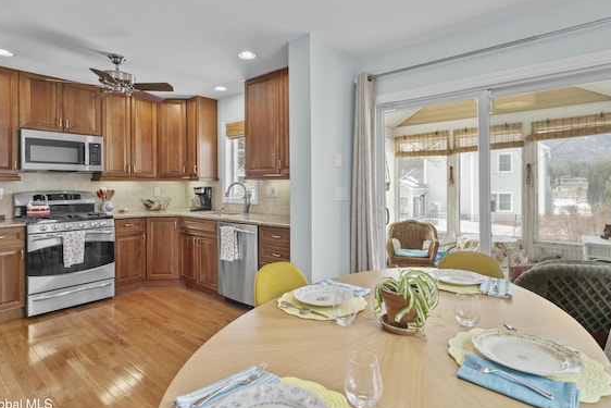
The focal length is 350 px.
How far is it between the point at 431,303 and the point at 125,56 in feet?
11.1

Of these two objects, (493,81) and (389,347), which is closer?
(389,347)

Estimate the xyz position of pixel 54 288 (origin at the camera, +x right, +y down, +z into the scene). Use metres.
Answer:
(-2.54, 0.85, 3.42)

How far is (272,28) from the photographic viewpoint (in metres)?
2.68

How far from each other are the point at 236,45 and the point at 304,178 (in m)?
1.31

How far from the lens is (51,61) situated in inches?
127

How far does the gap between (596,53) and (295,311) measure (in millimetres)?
2559

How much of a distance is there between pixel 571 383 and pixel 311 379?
65cm

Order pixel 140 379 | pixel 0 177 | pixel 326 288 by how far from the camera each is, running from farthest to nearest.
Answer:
pixel 0 177 > pixel 140 379 > pixel 326 288

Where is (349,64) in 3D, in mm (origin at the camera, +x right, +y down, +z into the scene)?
(414, -1331, 3297)

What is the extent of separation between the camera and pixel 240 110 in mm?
4600

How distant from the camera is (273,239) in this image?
333cm

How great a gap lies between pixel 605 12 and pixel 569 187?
1.16 metres

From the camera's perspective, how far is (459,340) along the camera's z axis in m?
1.17

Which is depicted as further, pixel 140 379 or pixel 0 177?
pixel 0 177

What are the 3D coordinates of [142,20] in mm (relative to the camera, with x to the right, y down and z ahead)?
(-1213, -1369, 2487)

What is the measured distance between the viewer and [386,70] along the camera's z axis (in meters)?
3.24

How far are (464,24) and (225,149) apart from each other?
3.23 m

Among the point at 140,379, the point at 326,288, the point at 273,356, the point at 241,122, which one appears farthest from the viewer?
the point at 241,122

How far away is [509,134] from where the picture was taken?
9.28 ft

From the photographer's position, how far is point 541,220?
109 inches

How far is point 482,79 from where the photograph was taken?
9.04 ft

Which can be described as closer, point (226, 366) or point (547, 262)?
point (226, 366)
